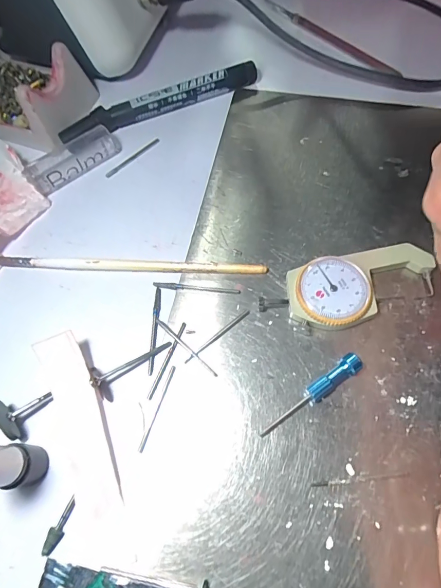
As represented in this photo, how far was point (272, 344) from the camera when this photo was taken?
20.0 centimetres

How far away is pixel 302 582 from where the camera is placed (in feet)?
0.52

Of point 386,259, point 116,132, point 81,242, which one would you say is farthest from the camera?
point 116,132

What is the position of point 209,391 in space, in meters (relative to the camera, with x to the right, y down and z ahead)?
(-0.006, 0.050, 0.193)

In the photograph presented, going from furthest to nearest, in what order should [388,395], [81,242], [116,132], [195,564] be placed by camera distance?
[116,132] > [81,242] > [388,395] > [195,564]

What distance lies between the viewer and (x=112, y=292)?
0.718ft

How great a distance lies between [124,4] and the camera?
0.830 feet

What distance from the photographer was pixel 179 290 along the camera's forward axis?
0.708 ft

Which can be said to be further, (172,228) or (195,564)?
(172,228)

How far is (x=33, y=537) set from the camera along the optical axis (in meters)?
0.17

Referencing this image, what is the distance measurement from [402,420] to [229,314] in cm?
9.9

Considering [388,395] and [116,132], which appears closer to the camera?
[388,395]

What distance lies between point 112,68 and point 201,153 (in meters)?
0.09

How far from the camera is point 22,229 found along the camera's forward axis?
237 mm

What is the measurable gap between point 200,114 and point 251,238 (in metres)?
0.11

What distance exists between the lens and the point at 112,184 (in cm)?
25.0

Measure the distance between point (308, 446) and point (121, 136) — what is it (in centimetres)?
23.1

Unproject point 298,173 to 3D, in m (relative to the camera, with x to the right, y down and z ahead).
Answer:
(0.050, -0.077, 0.242)

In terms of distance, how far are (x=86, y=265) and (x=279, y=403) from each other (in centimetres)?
13.3

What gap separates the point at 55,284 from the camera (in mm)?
224

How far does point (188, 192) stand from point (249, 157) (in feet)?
0.16

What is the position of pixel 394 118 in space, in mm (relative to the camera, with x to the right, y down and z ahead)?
(119, -120, 260)

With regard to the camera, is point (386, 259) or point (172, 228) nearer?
point (386, 259)
